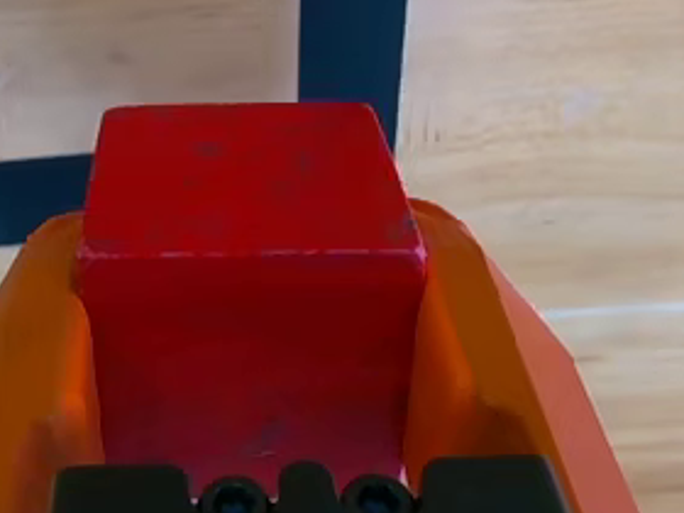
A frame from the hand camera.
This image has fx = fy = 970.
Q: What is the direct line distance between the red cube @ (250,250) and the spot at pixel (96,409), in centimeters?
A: Around 2.7 cm
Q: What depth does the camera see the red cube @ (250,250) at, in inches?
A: Around 4.3 in
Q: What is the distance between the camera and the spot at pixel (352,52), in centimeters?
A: Around 18.3 cm
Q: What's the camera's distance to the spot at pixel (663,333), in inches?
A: Around 9.4 in
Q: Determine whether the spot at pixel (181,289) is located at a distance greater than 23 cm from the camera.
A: No
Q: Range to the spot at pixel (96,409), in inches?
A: Around 4.4 in
